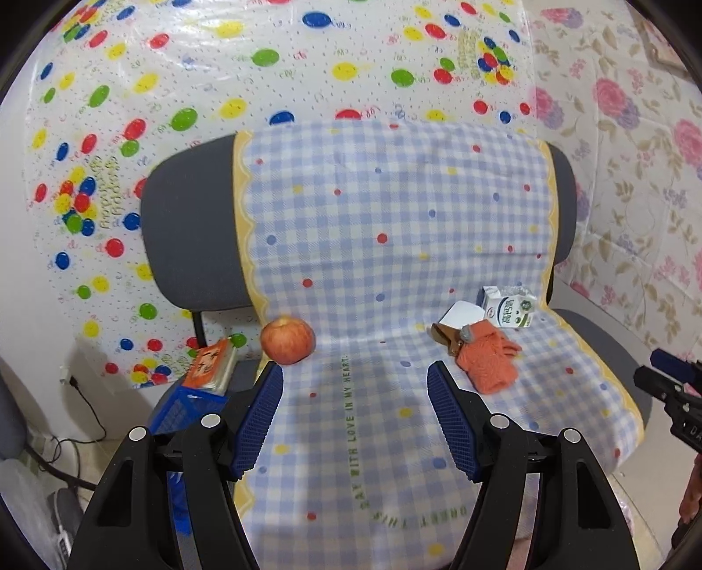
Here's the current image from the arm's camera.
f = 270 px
i need the depth for pixel (419, 92)
A rough figure will do.
approximately 43 centimetres
Does pixel (501, 168) fall at a range of less than 80 centimetres from the camera? Write 1 for yes and 0 for no.
1
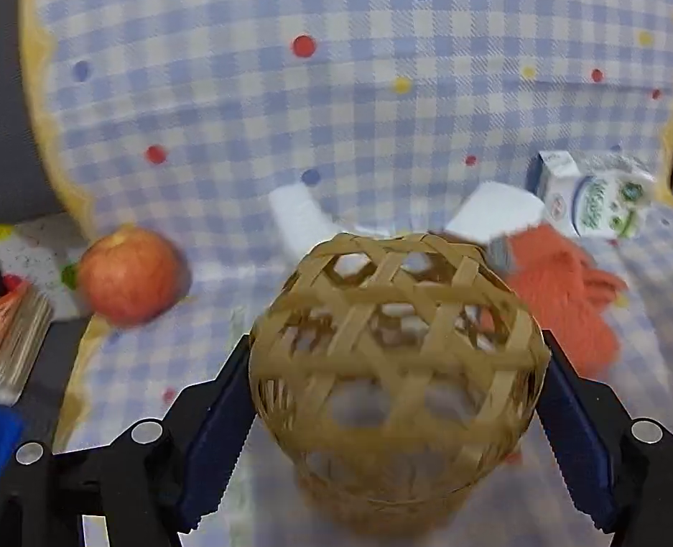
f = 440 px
i need the depth for pixel (93, 42)
A rough figure will do.
approximately 24 centimetres
Does pixel (159, 259) fall at a range of less than 14 centimetres from the camera? Write 1 for yes and 0 for no.
0
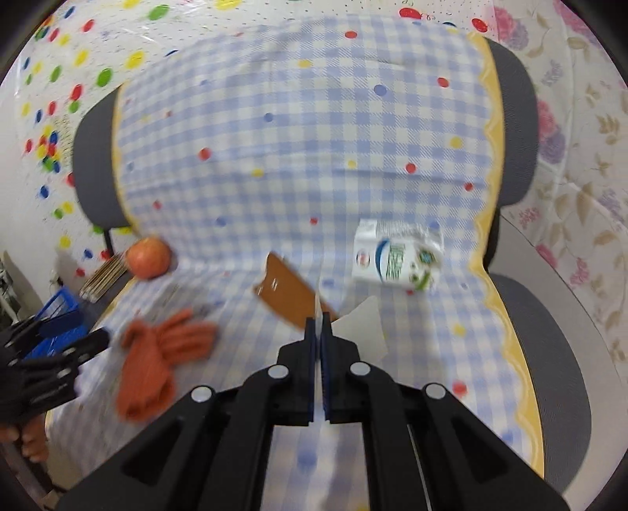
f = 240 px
i need the depth for pixel (219, 408)
A rough figure will do.
approximately 6 centimetres
Does pixel (397, 92) fall at a range of less than 9.5 centimetres from the camera? Write 1 for yes and 0 for no.
0
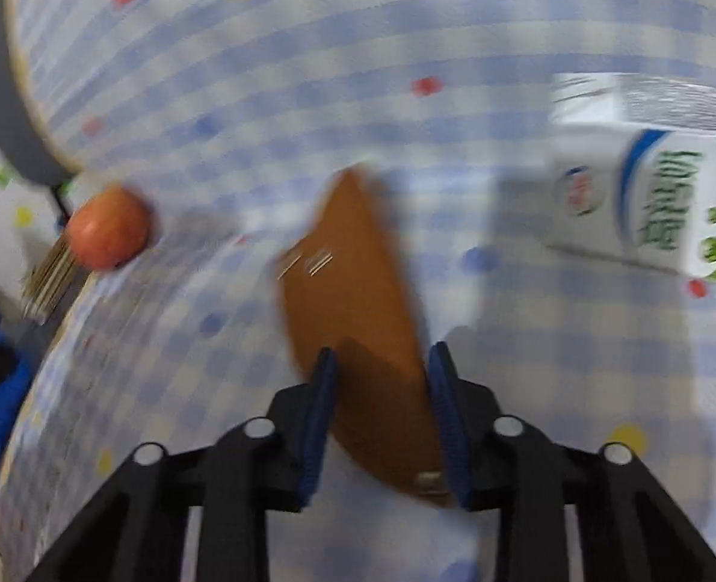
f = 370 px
i need the depth for pixel (366, 310)
A rough figure will do.
approximately 14 centimetres
Does pixel (172, 203) fall at a range of less than 33 centimetres from the camera? Write 1 for yes and 0 for no.
1
